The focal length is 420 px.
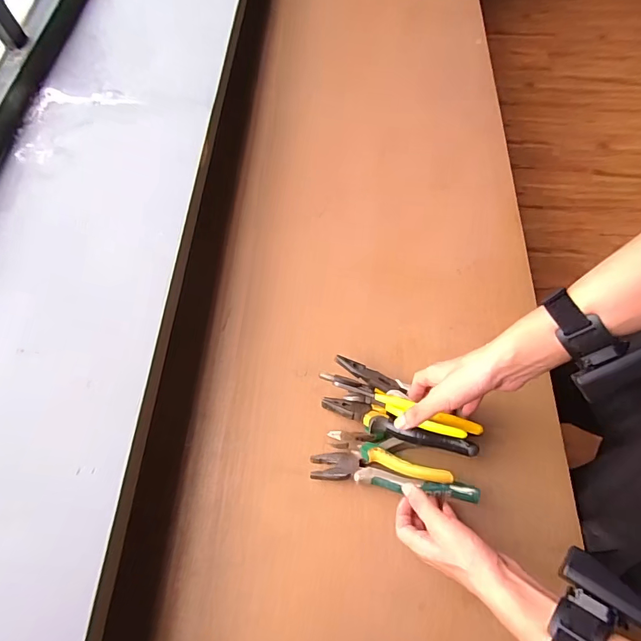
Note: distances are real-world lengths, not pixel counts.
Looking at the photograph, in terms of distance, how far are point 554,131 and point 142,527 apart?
225.0 centimetres

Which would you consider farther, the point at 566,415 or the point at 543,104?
the point at 543,104

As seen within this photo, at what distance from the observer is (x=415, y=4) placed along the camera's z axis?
1013mm

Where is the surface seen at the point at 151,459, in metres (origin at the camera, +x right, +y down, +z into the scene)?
(-0.215, 0.177, 0.535)

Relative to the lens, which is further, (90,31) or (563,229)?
(563,229)

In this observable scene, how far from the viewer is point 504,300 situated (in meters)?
0.654

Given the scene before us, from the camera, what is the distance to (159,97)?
71.4 cm

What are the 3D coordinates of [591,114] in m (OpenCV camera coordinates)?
(1.286, -0.978, 1.995)

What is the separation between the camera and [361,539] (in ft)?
1.673

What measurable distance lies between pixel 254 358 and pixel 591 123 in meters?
2.159

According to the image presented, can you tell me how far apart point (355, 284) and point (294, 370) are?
0.178 metres

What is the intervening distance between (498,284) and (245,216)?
0.427 metres

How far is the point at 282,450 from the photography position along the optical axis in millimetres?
558

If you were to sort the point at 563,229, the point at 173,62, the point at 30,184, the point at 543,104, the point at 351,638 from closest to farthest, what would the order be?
the point at 351,638 < the point at 30,184 < the point at 173,62 < the point at 563,229 < the point at 543,104

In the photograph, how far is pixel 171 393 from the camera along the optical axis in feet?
1.898

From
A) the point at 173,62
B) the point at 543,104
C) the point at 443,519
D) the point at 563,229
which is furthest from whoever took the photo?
the point at 543,104

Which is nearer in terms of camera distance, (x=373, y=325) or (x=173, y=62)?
(x=373, y=325)

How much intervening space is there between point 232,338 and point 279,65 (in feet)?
2.073

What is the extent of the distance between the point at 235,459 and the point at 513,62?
2.463 m

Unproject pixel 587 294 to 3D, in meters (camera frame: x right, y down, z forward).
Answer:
(0.228, -0.023, 0.360)

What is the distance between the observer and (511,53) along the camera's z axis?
7.143ft

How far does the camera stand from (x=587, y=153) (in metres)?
1.895

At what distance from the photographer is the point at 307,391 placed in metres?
0.595
